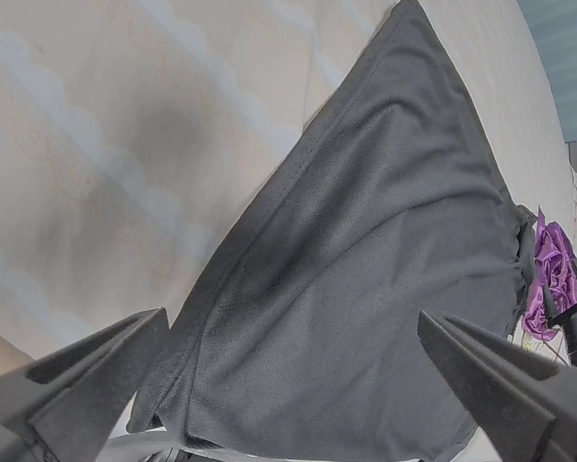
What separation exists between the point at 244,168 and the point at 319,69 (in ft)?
0.31

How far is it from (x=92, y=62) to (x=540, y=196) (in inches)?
34.87

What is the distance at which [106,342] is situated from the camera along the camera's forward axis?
6.9 cm

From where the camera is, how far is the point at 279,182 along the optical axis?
0.519ft

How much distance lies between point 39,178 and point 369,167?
19.7 centimetres

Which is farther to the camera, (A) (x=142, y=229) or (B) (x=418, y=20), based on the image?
(B) (x=418, y=20)

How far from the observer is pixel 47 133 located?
9.6cm

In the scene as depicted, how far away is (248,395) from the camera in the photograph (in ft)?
0.53

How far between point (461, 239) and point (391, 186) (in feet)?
0.47

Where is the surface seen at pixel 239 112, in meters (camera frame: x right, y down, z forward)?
(-0.029, -0.067, 0.146)

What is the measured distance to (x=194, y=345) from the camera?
0.14m

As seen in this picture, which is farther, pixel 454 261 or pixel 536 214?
pixel 536 214

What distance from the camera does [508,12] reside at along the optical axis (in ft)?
1.63

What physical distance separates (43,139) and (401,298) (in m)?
0.26

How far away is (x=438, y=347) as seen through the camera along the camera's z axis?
84mm

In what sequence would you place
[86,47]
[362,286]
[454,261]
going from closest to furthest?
[86,47]
[362,286]
[454,261]

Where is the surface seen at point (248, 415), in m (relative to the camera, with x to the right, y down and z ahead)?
(-0.025, 0.120, 0.162)

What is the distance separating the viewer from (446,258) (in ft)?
0.85

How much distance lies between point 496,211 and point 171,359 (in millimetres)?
418

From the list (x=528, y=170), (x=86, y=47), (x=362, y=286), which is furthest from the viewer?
(x=528, y=170)

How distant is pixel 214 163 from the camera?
0.466 ft

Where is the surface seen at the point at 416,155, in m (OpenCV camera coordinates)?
(0.110, -0.062, 0.214)

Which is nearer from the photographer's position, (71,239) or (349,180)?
(71,239)
